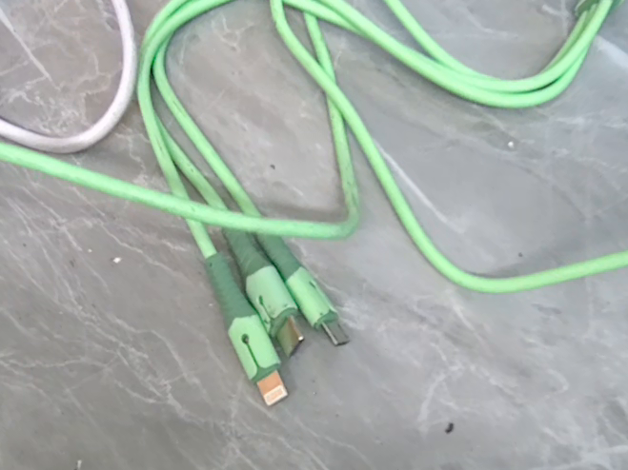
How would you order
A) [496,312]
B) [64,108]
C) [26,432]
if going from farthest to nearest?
1. [64,108]
2. [496,312]
3. [26,432]

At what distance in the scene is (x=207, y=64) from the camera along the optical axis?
7.99 inches

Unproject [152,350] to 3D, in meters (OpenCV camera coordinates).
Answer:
(-0.042, 0.028, 0.160)

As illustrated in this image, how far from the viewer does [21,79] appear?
197 mm

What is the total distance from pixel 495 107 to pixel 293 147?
58mm

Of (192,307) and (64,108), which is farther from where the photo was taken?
(64,108)

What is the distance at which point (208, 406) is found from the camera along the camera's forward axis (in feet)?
0.506

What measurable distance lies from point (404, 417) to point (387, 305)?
1.10 inches

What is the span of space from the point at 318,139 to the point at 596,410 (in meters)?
0.100

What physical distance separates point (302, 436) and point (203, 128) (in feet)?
0.295

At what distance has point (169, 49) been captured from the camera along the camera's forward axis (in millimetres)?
205

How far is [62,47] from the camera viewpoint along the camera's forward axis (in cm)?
20.3

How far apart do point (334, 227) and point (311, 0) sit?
0.248 feet

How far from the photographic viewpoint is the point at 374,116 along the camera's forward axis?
19.7cm

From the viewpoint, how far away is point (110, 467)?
14.6cm

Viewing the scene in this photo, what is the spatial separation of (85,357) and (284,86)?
96 mm

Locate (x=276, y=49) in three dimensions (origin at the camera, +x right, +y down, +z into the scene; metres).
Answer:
(-0.013, -0.052, 0.207)

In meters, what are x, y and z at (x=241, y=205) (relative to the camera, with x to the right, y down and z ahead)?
(-0.021, -0.007, 0.177)

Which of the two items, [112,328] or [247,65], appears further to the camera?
[247,65]

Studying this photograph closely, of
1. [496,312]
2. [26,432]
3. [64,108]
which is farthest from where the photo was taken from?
[64,108]

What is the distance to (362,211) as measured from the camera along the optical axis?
0.183m

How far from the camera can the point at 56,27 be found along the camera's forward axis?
20.7 cm
